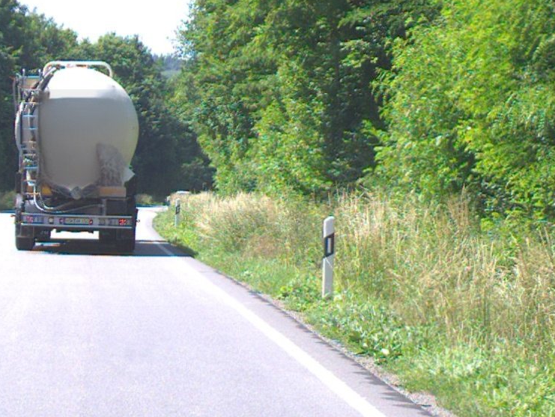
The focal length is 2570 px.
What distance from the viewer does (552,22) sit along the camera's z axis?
34844 mm

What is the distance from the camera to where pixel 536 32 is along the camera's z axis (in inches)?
1501

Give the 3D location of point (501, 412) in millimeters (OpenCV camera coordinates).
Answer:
(1448, 1314, 16737)

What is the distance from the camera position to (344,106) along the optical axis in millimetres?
67806

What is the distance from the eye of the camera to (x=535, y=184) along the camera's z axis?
128 ft

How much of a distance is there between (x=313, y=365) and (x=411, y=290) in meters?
9.07

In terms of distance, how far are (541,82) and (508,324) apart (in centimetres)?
1396

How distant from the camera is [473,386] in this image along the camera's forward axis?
60.4ft

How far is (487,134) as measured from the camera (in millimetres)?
38971

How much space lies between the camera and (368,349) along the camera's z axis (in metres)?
23.1

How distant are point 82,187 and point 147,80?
2.51 m

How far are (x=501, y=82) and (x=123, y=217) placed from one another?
15116mm

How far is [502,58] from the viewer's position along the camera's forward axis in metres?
38.3

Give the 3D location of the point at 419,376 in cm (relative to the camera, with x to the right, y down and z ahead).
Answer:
(110, 130, 2014)

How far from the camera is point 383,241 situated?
35.4m

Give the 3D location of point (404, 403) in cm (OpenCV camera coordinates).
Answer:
(85, 131, 1740)
